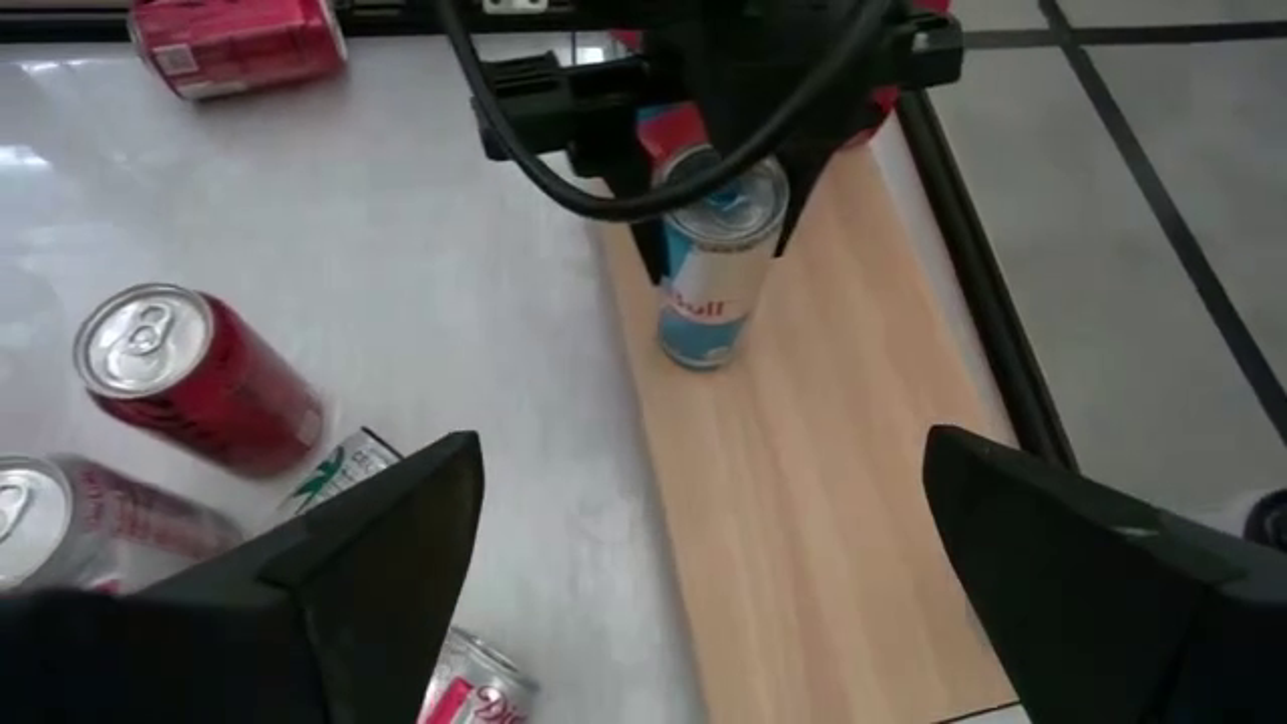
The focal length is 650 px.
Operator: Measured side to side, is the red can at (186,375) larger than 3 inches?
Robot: no
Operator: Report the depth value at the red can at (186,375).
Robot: around 26.6 centimeters
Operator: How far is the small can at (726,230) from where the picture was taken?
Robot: around 26.1 centimeters
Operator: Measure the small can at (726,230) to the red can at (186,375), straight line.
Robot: around 22.9 centimeters
